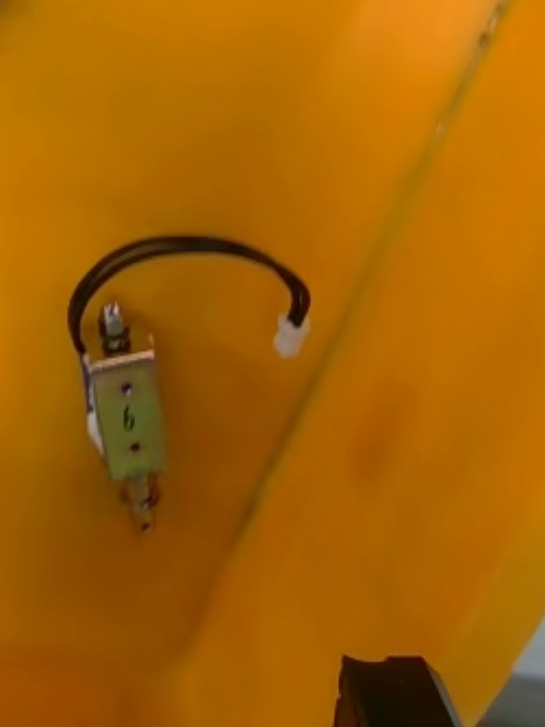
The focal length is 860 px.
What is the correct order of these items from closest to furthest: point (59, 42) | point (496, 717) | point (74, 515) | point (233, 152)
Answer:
point (59, 42), point (233, 152), point (74, 515), point (496, 717)

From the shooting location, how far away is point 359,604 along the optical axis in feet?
0.581

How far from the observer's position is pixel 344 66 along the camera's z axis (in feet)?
0.552

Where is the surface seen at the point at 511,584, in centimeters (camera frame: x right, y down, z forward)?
(3.9, 3.7, 15.3)

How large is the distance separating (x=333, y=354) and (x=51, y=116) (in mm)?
85

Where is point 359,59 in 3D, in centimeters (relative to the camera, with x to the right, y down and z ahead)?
(1.7, -6.0, 16.8)

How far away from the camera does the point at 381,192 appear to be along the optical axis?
0.185 m

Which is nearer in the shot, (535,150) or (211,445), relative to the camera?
(535,150)

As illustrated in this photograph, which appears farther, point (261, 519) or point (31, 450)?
point (261, 519)

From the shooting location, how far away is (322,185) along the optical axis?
7.05 inches

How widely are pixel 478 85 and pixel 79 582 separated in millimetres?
145

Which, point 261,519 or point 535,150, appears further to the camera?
point 261,519

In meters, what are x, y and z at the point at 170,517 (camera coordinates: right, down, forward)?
(-0.025, 0.037, 0.208)

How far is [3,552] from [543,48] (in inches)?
6.18

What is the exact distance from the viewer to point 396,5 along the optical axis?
0.544 feet

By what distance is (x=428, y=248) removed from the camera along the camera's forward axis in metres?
0.182

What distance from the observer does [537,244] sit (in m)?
0.156

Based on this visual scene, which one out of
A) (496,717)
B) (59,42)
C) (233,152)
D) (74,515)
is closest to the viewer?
(59,42)

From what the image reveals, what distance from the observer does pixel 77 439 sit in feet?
0.619

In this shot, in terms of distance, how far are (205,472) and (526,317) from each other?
85mm

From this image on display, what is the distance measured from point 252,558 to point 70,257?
90mm

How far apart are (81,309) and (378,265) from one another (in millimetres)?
66

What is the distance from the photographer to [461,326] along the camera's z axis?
16.9 cm
